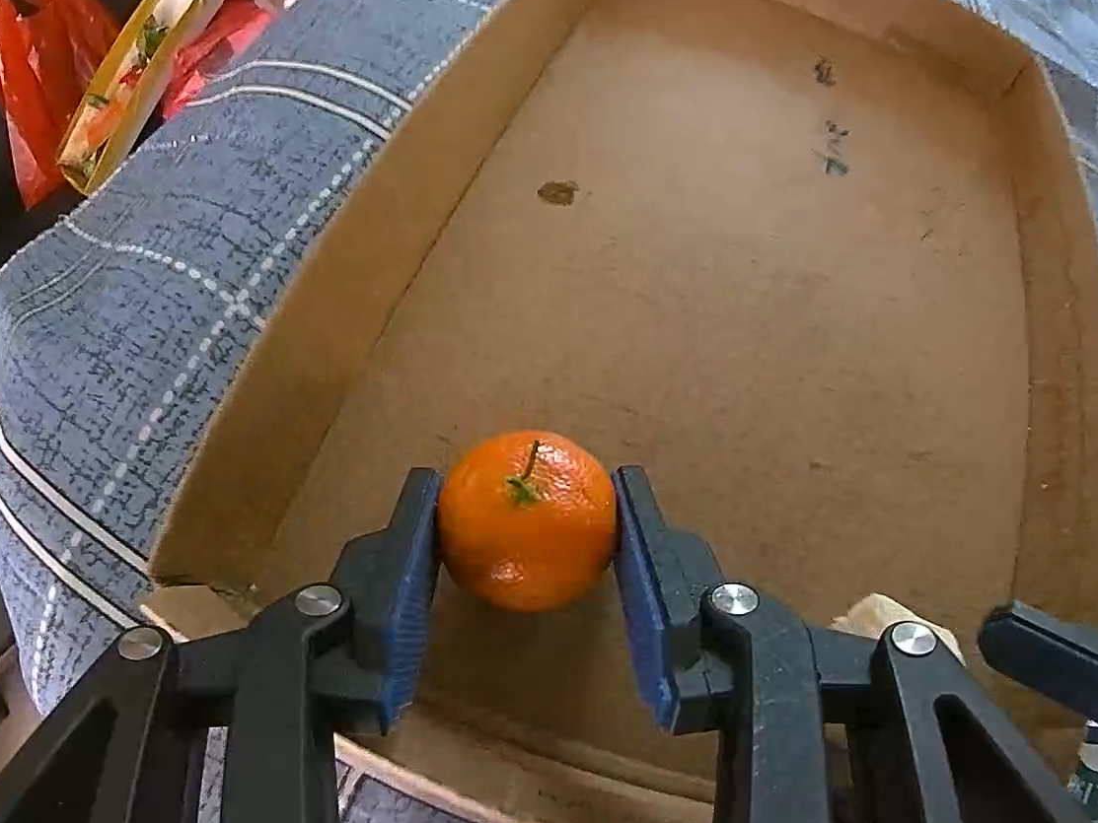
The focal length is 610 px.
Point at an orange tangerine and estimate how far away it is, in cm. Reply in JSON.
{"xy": [527, 520], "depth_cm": 9.9}
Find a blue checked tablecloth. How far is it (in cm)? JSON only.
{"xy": [180, 233], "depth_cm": 15.2}
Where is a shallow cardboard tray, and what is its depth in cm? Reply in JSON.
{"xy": [397, 155], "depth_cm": 14.0}
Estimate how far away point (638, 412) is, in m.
0.144
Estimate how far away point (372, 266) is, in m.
0.142
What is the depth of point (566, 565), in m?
0.100
